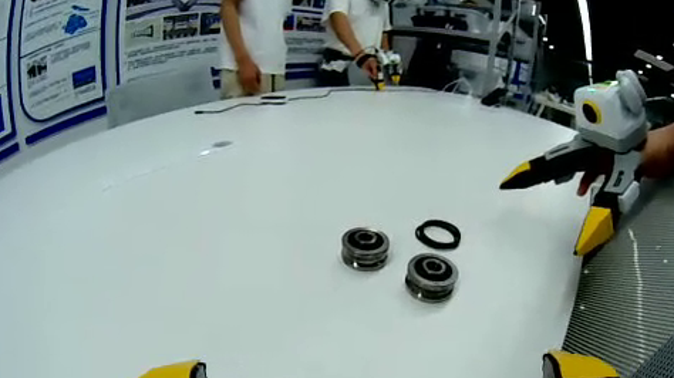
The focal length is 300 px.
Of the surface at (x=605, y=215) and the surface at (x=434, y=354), the surface at (x=605, y=215) is higher.
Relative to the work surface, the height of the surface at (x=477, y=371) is 0 mm.
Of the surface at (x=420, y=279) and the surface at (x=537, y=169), the surface at (x=420, y=279) is lower.
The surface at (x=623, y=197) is 103 mm above the work surface.
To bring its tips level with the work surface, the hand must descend 59 mm.
